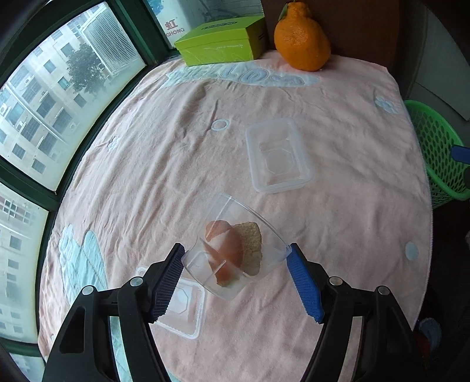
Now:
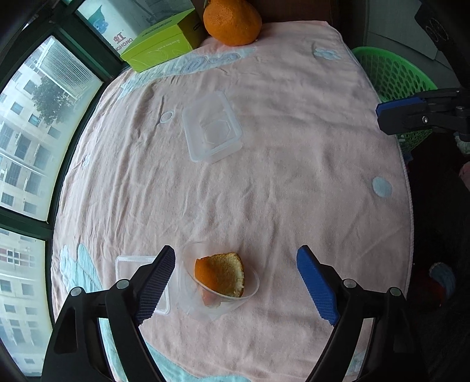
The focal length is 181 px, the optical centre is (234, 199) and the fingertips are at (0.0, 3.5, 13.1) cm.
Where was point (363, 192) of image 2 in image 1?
[397, 254]
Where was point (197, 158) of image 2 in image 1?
[260, 187]
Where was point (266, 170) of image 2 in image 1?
[322, 216]
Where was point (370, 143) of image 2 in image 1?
[412, 210]
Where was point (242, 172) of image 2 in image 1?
[299, 212]
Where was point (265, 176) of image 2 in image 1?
[320, 221]
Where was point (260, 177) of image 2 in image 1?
[315, 222]
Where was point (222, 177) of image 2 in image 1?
[278, 211]
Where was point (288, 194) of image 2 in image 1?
[337, 245]
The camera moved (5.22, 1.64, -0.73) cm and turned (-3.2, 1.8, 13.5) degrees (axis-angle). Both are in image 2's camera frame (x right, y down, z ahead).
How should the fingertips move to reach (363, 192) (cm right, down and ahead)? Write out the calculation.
Same point in image 1: (397, 254)
Lens distortion: too large to triangulate
Estimated depth ≈ 13.9 cm
Right of the camera ≈ 12.1 cm
Down from the camera ≈ -0.7 cm
Offset = (right, down, depth) − fingertips = (12.1, -0.7, 13.9) − (0.0, 3.5, 13.1) = (12.1, -4.2, 0.8) cm
Between the fingers? no
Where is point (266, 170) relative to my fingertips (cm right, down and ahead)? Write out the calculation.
Same point in image 1: (322, 216)
Lens distortion: too large to triangulate
Estimated depth ≈ 17.6 cm
Right of the camera = (x − centre x) × depth ÷ focal length = (266 − 234) × 17.6 ÷ 181 = 3.1 cm
Down from the camera = (y − centre y) × depth ÷ focal length = (170 − 199) × 17.6 ÷ 181 = -2.8 cm
Offset = (right, down, depth) − fingertips = (3.1, -2.8, 17.6) − (0.0, 3.5, 13.1) = (3.1, -6.3, 4.5) cm
Between the fingers? no
